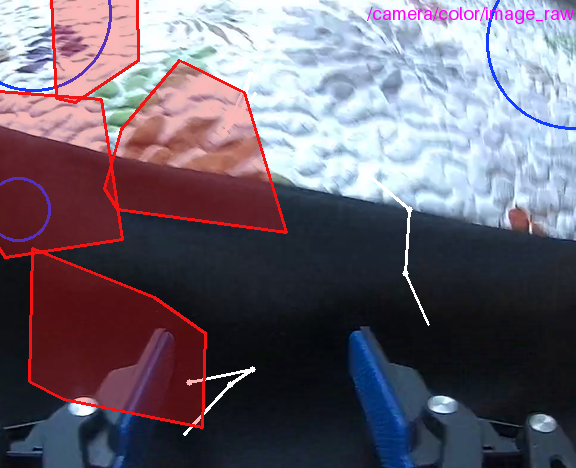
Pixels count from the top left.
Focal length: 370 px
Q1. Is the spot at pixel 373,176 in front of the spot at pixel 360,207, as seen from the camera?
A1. Nope

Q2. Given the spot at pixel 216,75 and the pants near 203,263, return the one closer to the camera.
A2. The pants near 203,263

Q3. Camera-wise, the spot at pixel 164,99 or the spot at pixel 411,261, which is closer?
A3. The spot at pixel 411,261

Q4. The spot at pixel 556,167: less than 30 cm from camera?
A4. Yep

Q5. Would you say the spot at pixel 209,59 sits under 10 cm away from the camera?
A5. Nope

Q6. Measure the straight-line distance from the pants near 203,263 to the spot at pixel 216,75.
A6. 14.3 cm

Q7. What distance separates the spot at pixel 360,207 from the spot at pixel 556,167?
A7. 17.2 cm

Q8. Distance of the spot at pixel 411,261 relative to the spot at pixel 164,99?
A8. 16.7 cm

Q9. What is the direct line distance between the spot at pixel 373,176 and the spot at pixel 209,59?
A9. 13.9 cm

